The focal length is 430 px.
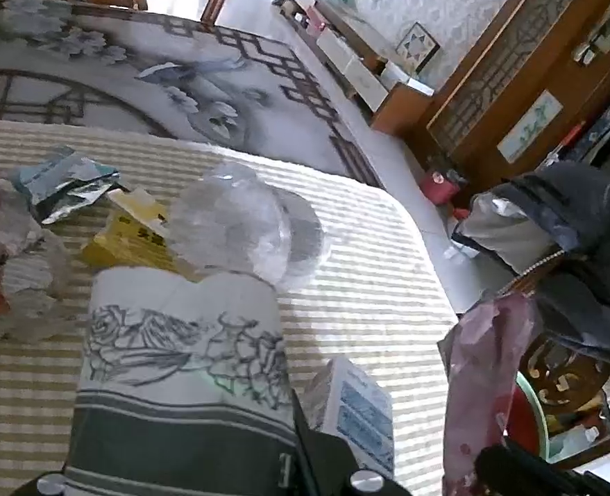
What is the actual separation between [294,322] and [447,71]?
2740 millimetres

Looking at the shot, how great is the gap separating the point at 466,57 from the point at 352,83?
80.9 centimetres

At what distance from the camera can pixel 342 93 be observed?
2.79 meters

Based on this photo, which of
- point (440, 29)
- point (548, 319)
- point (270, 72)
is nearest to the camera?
point (270, 72)

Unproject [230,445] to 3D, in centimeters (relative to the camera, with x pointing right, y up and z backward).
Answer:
(-1.1, -3.2, -6.3)

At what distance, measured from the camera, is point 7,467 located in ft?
0.50

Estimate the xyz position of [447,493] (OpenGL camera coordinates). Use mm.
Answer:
(77, -116, -179)

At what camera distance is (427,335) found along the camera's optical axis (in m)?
0.39

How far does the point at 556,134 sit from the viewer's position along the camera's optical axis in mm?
1959

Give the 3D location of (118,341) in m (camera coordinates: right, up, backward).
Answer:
(-0.033, -0.017, -0.070)

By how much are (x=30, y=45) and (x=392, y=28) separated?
3.12 m

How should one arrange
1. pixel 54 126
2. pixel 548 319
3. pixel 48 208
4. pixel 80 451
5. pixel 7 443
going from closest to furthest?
pixel 80 451 < pixel 7 443 < pixel 48 208 < pixel 54 126 < pixel 548 319

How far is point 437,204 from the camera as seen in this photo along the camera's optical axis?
2.41m

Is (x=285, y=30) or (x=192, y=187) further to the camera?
(x=285, y=30)

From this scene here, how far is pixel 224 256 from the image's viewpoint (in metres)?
0.20

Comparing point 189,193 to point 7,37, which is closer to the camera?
point 189,193

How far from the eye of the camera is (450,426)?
18.4 cm

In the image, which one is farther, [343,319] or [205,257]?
[343,319]

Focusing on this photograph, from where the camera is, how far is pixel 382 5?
3.02 meters

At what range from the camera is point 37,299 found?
174 millimetres

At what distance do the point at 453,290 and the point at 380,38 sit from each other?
1994 mm

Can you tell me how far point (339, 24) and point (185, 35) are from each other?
2.78 metres

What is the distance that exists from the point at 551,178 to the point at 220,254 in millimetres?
710
